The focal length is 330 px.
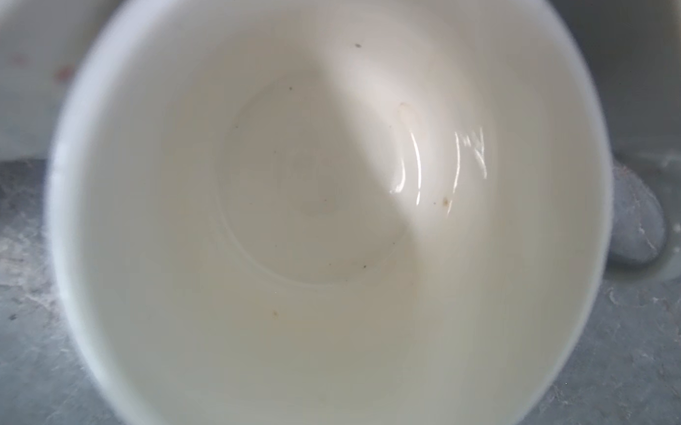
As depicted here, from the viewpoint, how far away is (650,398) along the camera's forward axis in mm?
223

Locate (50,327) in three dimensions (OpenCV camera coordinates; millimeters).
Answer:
(-98, 37, 123)

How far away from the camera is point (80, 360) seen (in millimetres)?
128

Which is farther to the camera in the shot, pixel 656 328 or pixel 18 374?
pixel 656 328

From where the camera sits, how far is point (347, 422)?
66 mm

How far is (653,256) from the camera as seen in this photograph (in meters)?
0.196

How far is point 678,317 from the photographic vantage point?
21.5 centimetres

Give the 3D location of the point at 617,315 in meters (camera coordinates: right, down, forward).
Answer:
(0.178, 0.062, 0.197)

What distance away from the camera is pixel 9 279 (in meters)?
0.118

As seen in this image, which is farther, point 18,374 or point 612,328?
point 612,328

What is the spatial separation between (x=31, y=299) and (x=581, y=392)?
0.929 feet

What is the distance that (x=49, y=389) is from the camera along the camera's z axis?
127 mm

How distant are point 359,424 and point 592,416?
0.781 feet

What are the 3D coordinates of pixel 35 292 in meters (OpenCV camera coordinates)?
(-0.101, 0.025, 0.120)

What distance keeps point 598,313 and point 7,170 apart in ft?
0.934

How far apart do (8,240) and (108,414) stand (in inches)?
2.69

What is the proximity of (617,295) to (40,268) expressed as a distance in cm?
28.6

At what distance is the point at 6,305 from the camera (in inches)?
4.70

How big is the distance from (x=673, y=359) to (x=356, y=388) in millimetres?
292

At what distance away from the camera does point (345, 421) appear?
0.216ft
